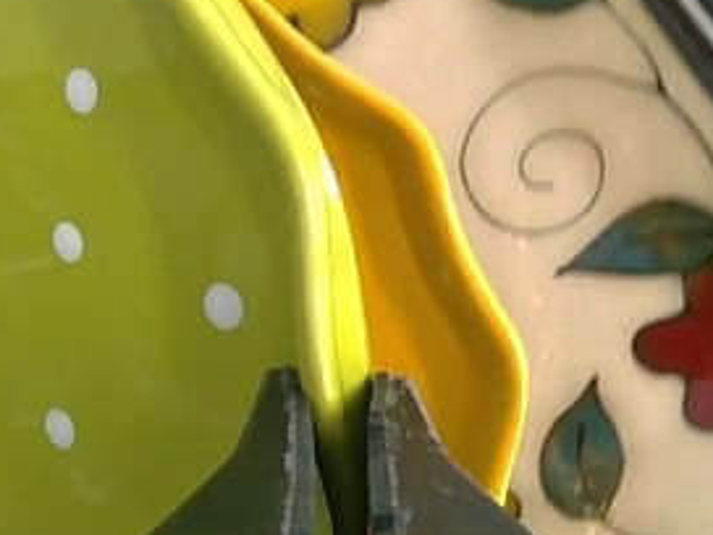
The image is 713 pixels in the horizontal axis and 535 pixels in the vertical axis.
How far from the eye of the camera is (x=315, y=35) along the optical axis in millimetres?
259

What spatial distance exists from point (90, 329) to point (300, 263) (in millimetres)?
59

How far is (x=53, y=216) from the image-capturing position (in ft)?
0.592

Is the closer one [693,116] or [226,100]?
[226,100]

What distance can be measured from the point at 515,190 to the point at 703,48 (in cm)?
5.4

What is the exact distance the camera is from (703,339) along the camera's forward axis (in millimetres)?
232

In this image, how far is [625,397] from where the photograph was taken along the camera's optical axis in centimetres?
23.7

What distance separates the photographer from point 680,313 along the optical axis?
234mm

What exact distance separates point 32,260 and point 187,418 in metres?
0.043

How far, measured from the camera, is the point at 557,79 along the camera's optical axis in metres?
0.241

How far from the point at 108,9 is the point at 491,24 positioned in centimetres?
10.7

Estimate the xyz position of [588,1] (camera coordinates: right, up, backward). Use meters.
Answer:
(0.054, 0.061, -0.235)

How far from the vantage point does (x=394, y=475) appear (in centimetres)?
10.0

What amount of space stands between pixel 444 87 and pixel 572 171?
0.037 metres

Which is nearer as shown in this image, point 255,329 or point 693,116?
point 255,329

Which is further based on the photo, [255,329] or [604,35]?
[604,35]

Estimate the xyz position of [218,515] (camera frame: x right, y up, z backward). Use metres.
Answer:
(-0.012, -0.022, -0.091)

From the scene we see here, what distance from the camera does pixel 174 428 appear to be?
0.170 metres

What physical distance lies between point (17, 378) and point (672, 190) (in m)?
0.147

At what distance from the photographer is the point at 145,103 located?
0.550 feet

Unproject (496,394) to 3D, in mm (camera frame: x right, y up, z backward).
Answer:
(26, -24, -191)
